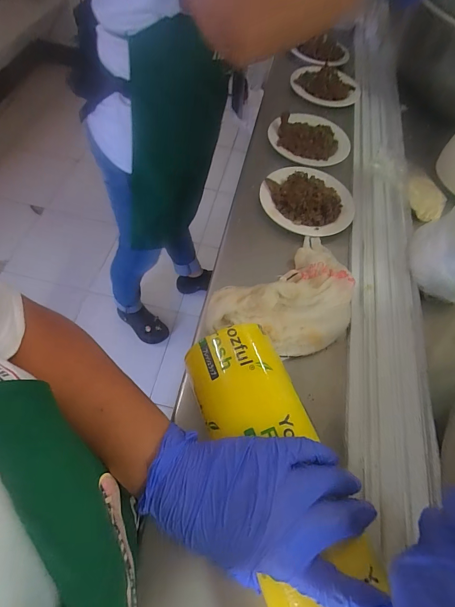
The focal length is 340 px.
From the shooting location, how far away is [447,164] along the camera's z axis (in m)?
0.614

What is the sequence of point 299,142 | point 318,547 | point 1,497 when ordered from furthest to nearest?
1. point 299,142
2. point 318,547
3. point 1,497

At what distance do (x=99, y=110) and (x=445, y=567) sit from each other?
2.617 feet

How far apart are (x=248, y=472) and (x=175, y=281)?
127.6 centimetres

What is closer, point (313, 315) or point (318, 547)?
point (318, 547)

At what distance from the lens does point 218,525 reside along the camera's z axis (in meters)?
0.226

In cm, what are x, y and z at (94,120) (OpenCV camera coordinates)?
(-26.8, -36.9, 67.6)

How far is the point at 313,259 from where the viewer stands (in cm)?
47.5

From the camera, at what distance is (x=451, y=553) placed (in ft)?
0.572

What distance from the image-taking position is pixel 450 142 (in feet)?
2.009

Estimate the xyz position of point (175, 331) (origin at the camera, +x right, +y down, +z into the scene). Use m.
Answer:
(-0.214, 0.115, 1.379)

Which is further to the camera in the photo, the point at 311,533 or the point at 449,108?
the point at 449,108

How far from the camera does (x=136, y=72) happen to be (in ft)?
2.011

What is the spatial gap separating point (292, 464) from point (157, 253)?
0.847 metres

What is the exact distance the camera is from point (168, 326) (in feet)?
4.632

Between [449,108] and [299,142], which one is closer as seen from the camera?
[299,142]

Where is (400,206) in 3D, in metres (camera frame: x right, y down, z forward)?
(0.274, -0.154, 0.532)

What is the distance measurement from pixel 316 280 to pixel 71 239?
169.8cm

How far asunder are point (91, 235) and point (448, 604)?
6.240 ft

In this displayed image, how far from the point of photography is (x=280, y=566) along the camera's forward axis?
0.685 feet

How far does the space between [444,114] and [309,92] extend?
299 mm

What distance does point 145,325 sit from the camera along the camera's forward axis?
51.36 inches

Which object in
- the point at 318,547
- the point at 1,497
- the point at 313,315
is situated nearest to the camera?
the point at 1,497
